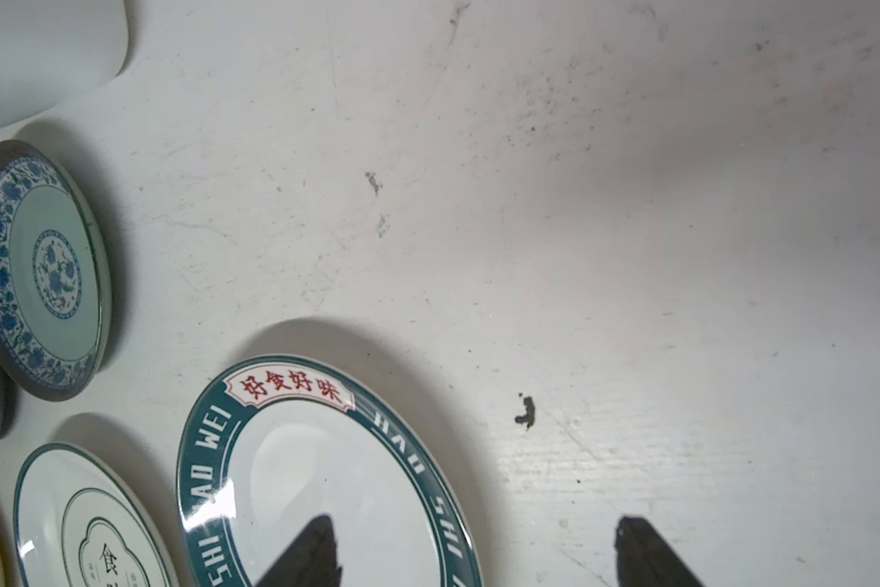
If this photo were placed immediately to the right of another photo, would the HAO SHI HAO WEI plate seen at 297,449 be closer to the join than to this photo's outer edge? -> yes
Where, right or left, would the HAO SHI HAO WEI plate seen at 297,449 be in a left-right mirrored copy of the picture? -> right
